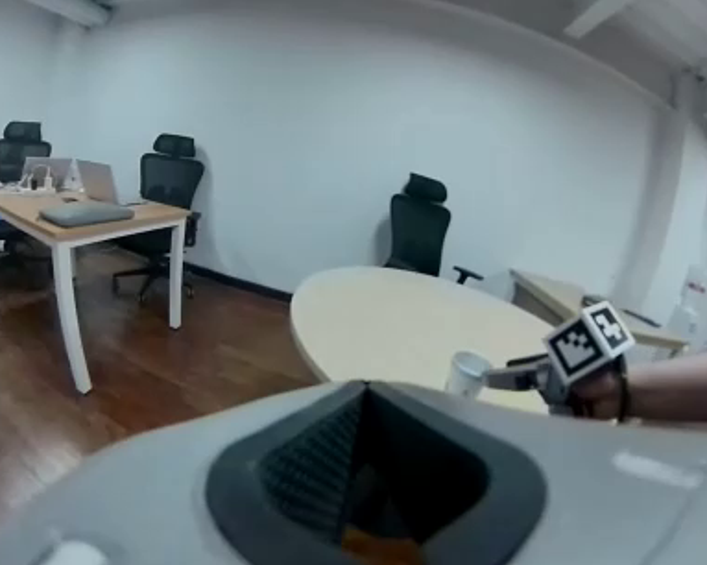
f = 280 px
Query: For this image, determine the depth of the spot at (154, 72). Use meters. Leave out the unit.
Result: 1.586
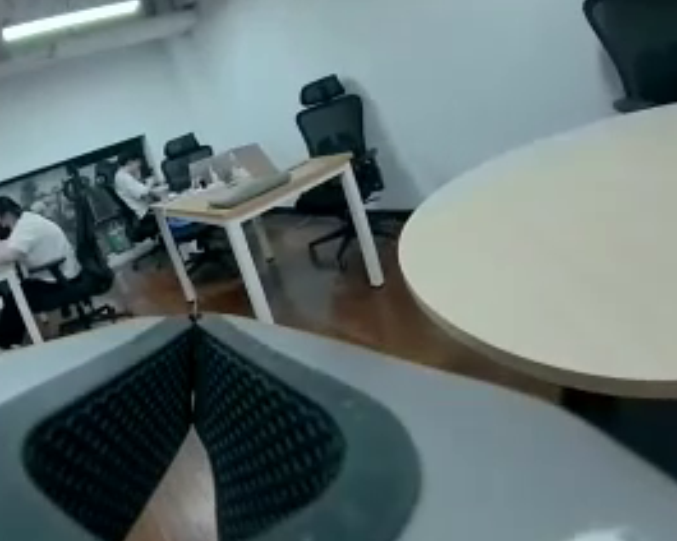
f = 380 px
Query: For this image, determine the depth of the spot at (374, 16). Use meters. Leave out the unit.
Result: 1.963
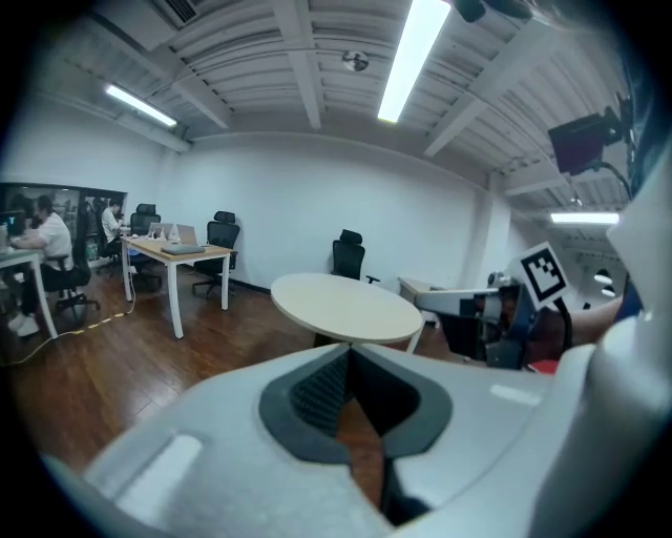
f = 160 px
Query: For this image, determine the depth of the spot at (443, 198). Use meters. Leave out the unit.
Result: 1.979
